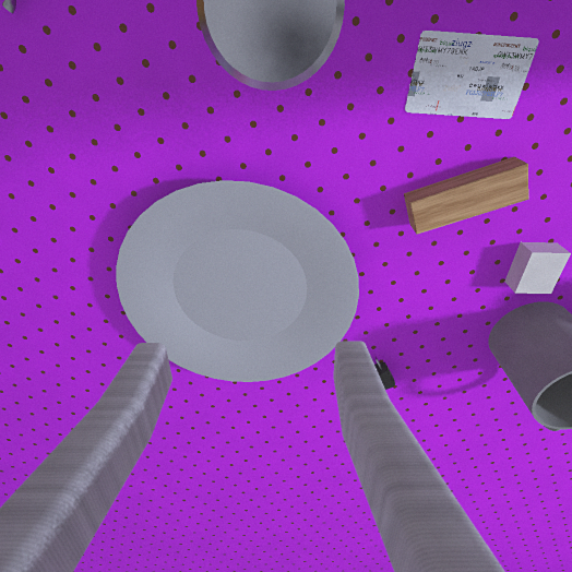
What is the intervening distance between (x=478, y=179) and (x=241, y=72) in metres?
0.220

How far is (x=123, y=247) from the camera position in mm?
347

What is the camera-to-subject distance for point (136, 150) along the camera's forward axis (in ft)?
1.043

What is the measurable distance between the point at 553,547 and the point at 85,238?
0.940 metres

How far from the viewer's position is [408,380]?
467mm

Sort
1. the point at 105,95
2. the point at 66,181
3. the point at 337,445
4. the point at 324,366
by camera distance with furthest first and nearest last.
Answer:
the point at 337,445 → the point at 324,366 → the point at 66,181 → the point at 105,95

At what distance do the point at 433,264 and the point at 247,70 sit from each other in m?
0.270

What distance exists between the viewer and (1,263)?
37.9cm

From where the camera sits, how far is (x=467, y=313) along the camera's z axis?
0.410 metres

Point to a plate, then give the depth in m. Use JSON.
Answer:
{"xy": [237, 281], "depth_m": 0.384}

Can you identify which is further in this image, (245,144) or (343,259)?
(343,259)

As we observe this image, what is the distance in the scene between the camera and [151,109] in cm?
30.1

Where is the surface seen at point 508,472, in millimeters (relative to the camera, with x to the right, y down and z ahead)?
(337, 282, 574)

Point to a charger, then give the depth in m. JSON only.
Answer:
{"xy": [384, 374], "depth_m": 0.436}

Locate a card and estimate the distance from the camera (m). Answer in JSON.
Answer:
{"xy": [469, 74], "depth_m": 0.285}

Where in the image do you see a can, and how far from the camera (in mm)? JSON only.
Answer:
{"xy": [271, 27], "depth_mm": 170}

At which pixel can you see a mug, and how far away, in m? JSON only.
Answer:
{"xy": [544, 358], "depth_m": 0.351}

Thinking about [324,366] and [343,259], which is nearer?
[343,259]

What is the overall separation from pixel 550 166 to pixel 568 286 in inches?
5.44

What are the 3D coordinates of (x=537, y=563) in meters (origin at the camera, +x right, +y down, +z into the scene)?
(0.496, 0.548, 0.748)

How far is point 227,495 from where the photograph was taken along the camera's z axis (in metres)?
0.615

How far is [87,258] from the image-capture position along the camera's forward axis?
37.5cm

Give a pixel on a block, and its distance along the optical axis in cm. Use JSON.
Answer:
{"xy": [467, 194], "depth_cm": 31.4}
